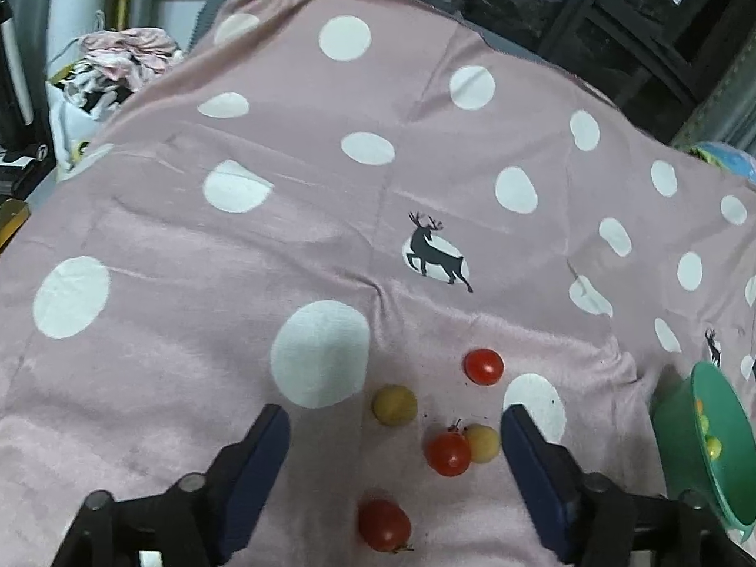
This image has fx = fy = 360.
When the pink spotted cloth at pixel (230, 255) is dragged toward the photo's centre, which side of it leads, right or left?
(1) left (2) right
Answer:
2
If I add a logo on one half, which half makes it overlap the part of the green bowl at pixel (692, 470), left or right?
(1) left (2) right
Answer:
2
